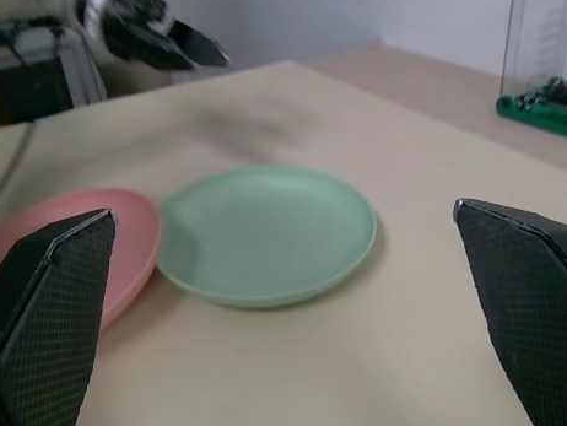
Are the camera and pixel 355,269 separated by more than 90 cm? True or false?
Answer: False.
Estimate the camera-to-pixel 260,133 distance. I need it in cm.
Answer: 60.6 cm or so.
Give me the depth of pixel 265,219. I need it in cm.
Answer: Depth: 44.1 cm.
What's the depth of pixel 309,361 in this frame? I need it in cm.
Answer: Depth: 31.1 cm.
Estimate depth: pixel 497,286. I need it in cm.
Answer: Close to 9.0 cm.
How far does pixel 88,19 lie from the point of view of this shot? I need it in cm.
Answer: It's about 42.1 cm away.
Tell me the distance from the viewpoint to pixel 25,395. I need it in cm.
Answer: Close to 5.9 cm.
